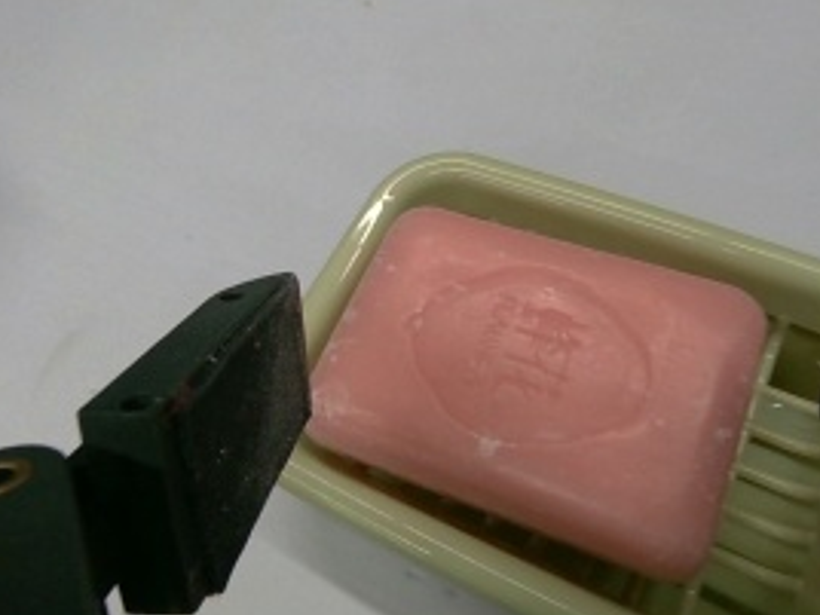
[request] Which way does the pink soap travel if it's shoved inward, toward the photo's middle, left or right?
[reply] left
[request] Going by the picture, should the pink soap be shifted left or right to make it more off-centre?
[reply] right
